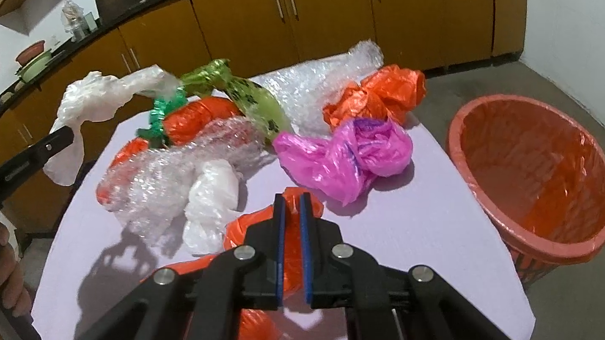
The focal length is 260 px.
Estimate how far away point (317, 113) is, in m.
0.320
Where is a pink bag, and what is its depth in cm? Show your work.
Pixel: (365, 149)
Endpoints: (289, 173), (412, 149)
Size in the image = sqrt((412 - 289)^2 + (173 - 149)^2) = 125 px
Actual size: about 11.6 cm
Distance = focal length * actual size / size in the image = 260 * 11.6 / 125 = 24.1 cm
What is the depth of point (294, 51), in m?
1.130
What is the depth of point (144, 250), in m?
0.243
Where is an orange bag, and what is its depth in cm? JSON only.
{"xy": [184, 122], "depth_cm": 25.6}
